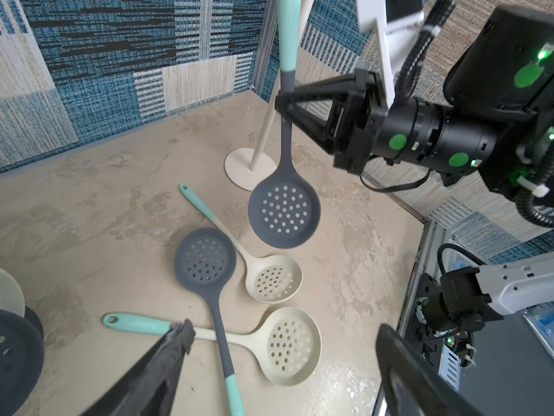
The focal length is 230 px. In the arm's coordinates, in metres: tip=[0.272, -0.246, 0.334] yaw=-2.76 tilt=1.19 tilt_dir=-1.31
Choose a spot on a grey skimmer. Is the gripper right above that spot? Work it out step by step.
Grey skimmer: pixel (284, 212)
Spot straight below the gripper: (217, 390)
Offset right in the image: about 0.051 m
Offset up in the image: about 0.187 m
Image right, in the arm's axes = (cos(yaw), sin(yaw)) = (cos(-2.76), sin(-2.76)) = (-0.928, -0.372)
Image up, in the arm's axes = (-sin(yaw), cos(yaw)) = (0.372, -0.928)
Move = offset right * image right + offset up * image up = 0.051 * (-0.928, -0.372) + 0.187 * (0.372, -0.928) = (0.022, -0.193) m
Goal = tip + move = (0.272, -0.246) + (0.022, -0.193) = (0.294, -0.439) m
Length of the move = sqrt(0.022^2 + (-0.193)^2) = 0.194 m
Lined up (within 0.02 m)? 0.194 >= 0.02, so no
